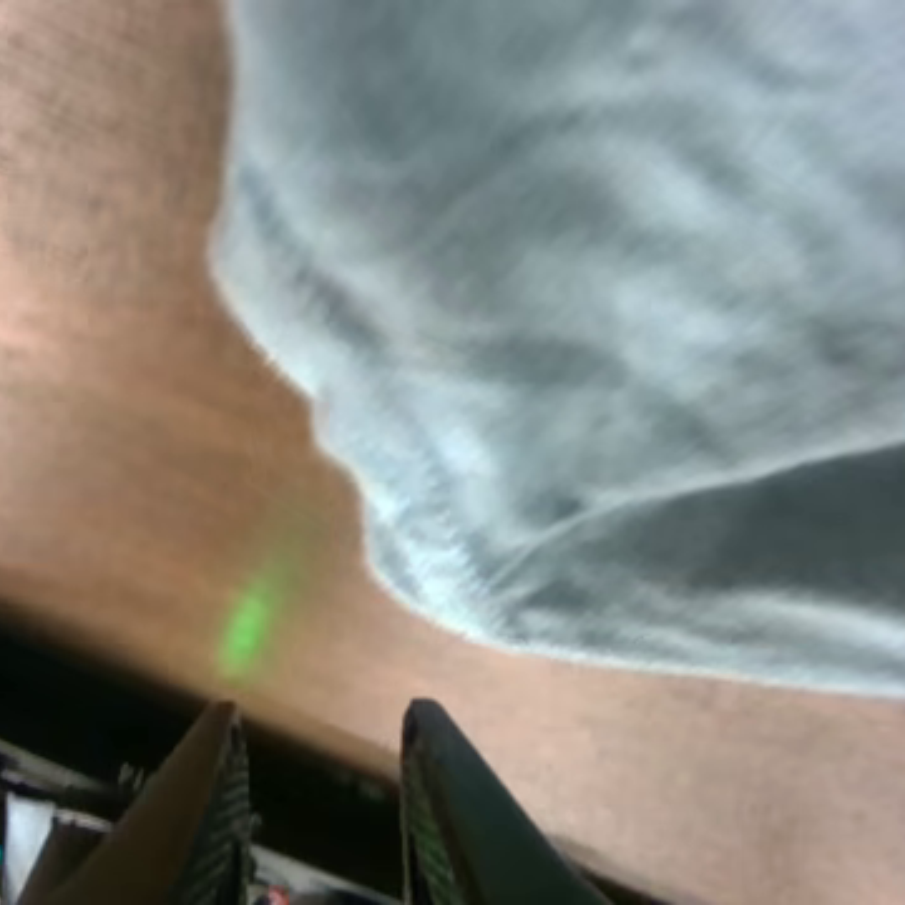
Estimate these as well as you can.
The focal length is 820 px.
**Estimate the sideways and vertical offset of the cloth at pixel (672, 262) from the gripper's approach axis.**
right: 3.5 cm, then up: 5.4 cm

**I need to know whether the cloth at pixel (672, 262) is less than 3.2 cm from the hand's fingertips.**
nope

